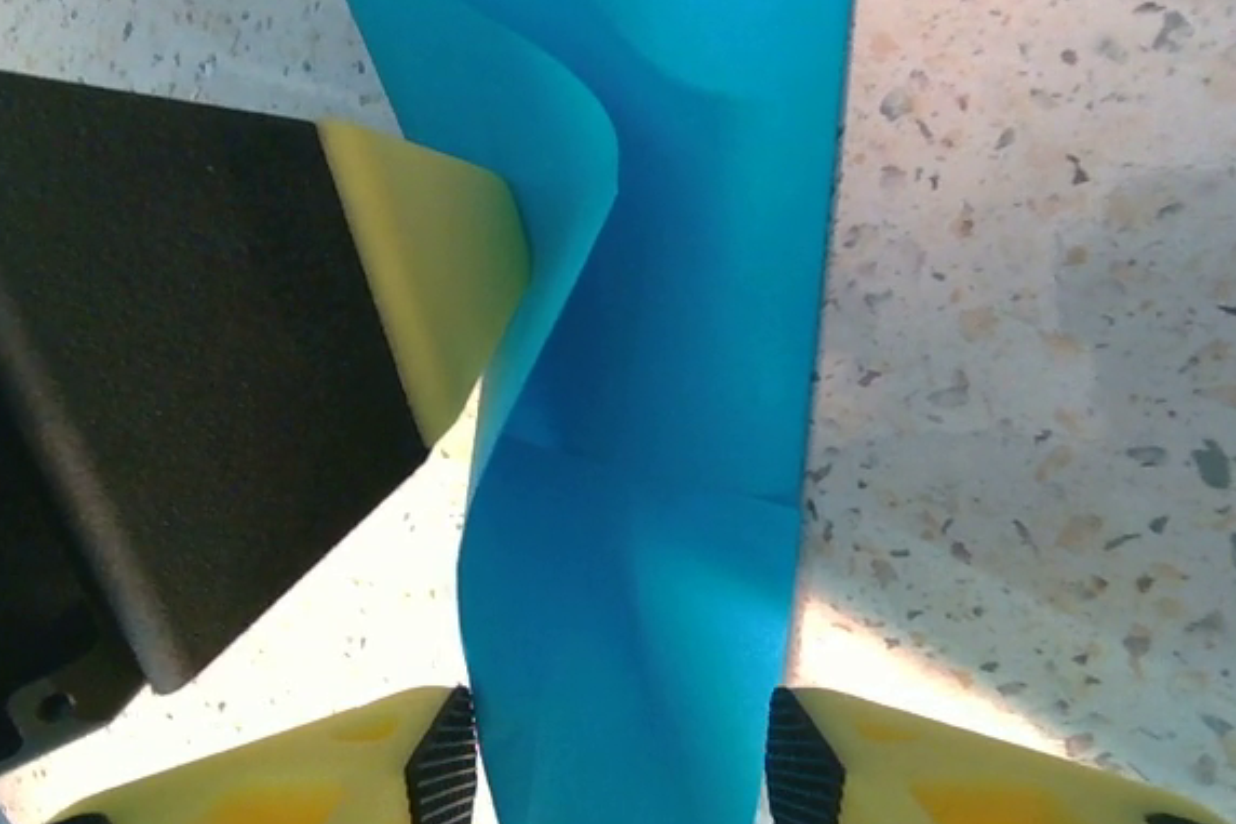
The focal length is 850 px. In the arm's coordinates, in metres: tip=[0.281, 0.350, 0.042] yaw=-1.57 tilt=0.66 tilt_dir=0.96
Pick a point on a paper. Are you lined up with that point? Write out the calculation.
Paper: pixel (649, 537)
Going straight down, the gripper lands at: (738, 640)
Gap right in the picture ~ -0.013 m
Gap up in the picture ~ 0.013 m
Picture right, in the arm's axes = (cos(yaw), sin(yaw)) = (cos(-1.57), sin(-1.57)) = (0.001, -1.000)
Picture up, in the arm's axes = (-sin(yaw), cos(yaw)) = (1.000, 0.001)
Move = gap right * picture right + gap up * picture up = -0.013 * (0.001, -1.000) + 0.013 * (1.000, 0.001) = (0.013, 0.013) m
New position = tip + move = (0.281, 0.350) + (0.013, 0.013) = (0.294, 0.363) m
Distance to move = sqrt(0.013**2 + 0.013**2) = 0.018 m
Lined up (within 0.02 m)? 0.018 < 0.02, so yes
